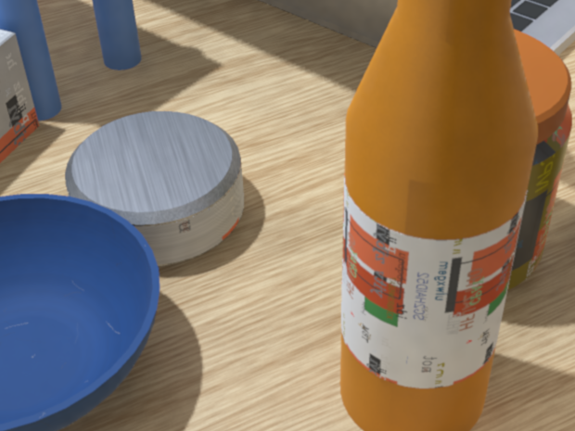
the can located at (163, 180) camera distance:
43.3 cm
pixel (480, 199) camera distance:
27.5 cm
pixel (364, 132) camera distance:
27.8 cm
